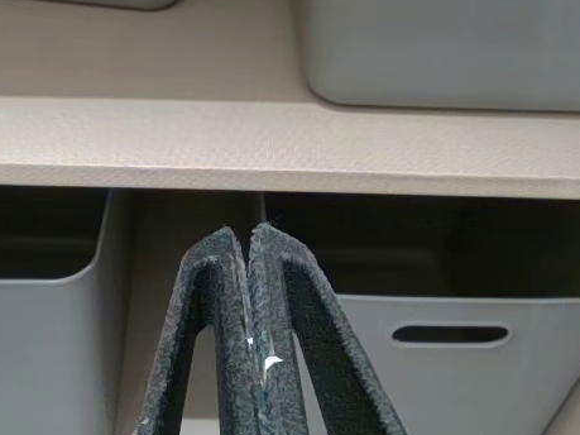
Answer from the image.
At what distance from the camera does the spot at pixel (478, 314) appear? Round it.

Approximately 21 inches

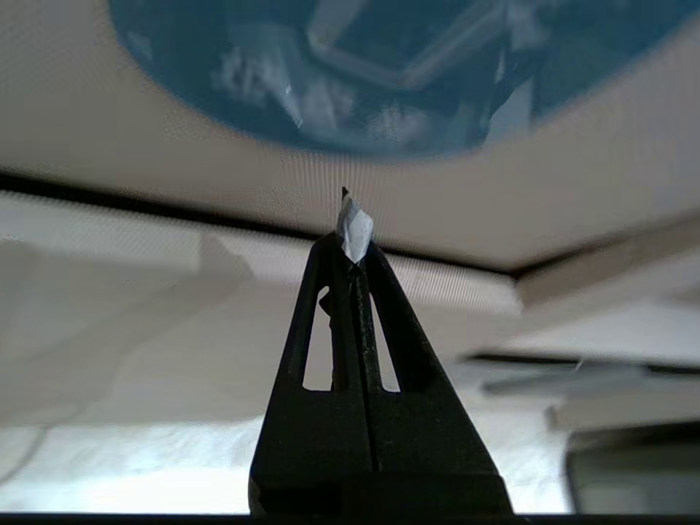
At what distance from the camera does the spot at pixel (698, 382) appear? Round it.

Approximately 32 inches

